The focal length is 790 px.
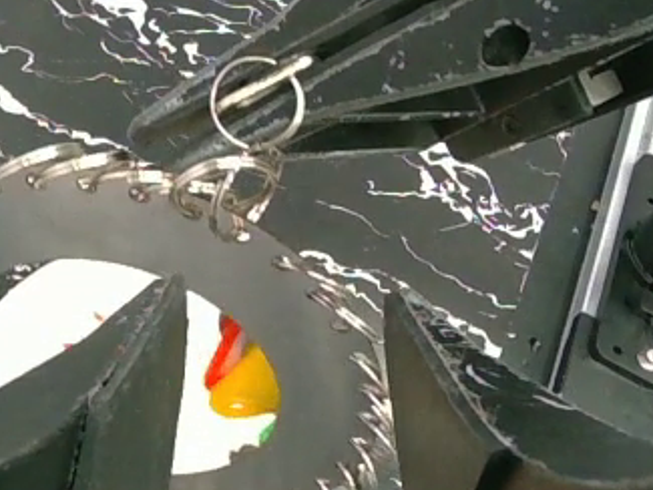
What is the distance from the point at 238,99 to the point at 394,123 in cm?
5.3

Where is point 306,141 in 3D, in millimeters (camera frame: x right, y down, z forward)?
(-5, -25, 184)

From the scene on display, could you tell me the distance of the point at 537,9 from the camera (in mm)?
137

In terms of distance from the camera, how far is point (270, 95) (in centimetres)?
15.5

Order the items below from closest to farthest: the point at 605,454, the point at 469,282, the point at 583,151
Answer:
the point at 605,454 → the point at 469,282 → the point at 583,151

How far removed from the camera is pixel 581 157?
2.031 ft

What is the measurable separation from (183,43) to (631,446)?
54.0 centimetres

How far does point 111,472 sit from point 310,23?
0.094 metres

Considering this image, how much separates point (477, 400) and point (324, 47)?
87mm

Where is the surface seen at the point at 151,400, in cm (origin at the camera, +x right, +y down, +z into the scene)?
(-2.6, 2.3, 11.8)

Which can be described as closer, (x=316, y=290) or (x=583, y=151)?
(x=316, y=290)

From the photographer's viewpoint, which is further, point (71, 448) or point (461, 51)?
point (461, 51)

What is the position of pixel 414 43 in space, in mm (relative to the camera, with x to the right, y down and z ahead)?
(17, -38, 146)

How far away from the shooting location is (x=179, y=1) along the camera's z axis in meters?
0.595

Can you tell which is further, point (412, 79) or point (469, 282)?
point (469, 282)

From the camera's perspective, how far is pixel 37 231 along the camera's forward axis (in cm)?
17.0

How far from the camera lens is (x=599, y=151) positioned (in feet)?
2.068

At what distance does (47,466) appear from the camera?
68mm

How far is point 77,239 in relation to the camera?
0.557 feet

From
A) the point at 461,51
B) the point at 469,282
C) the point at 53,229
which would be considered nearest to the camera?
the point at 461,51

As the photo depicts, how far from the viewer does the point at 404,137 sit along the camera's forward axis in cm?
19.7

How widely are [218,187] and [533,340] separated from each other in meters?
0.401

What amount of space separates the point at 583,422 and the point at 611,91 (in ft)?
0.351
